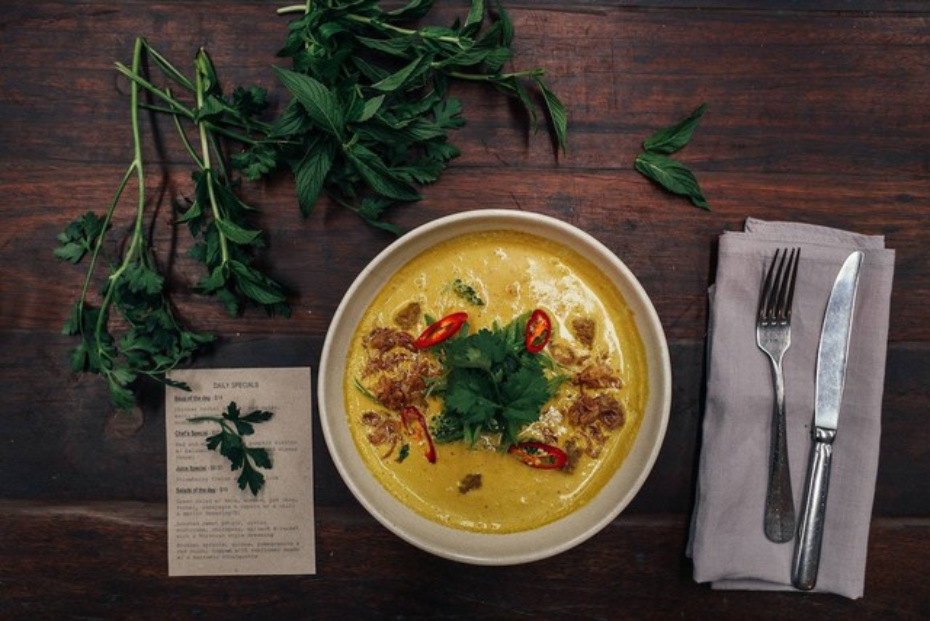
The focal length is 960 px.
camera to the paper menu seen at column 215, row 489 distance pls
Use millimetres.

672

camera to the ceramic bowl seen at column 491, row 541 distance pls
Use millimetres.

626

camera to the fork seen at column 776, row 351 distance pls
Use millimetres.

640

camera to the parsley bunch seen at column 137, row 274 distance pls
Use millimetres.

628

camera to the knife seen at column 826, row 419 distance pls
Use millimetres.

638

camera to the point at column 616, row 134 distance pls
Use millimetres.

649

